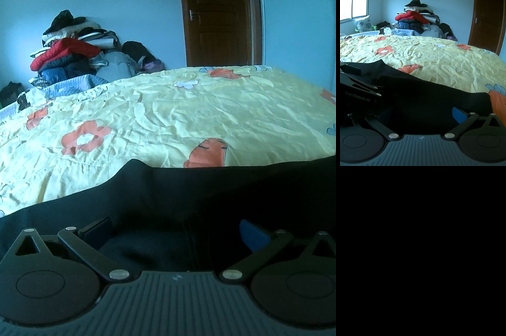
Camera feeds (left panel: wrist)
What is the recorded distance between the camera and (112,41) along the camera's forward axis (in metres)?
1.574

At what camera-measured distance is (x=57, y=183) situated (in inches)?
8.57

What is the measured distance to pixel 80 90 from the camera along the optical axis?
793 millimetres

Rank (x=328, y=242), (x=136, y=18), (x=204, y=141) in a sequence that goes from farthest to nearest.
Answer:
(x=136, y=18) > (x=204, y=141) > (x=328, y=242)

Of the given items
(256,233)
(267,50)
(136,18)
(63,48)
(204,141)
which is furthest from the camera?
(136,18)

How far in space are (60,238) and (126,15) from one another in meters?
2.454

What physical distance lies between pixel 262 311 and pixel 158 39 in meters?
2.449

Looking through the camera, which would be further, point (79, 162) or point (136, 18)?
point (136, 18)

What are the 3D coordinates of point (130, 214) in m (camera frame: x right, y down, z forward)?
(-0.031, 0.038, 0.156)

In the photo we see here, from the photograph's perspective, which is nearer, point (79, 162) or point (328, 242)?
point (328, 242)

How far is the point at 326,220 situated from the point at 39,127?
0.532 meters

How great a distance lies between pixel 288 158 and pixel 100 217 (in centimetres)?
21.1

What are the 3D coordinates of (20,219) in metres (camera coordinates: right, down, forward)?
(-0.154, 0.052, 0.152)

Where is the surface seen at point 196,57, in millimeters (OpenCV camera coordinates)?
(334, -1352, 2066)

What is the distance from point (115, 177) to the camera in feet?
0.600

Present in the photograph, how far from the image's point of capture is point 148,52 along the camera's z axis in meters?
1.901

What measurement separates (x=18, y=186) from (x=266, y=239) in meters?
0.305

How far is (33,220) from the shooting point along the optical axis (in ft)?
0.497

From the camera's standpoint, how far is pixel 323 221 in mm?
120

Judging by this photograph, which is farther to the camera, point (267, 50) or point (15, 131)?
point (267, 50)

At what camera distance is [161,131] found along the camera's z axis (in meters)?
0.275

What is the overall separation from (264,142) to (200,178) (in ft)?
0.367

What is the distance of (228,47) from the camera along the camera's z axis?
1998 mm
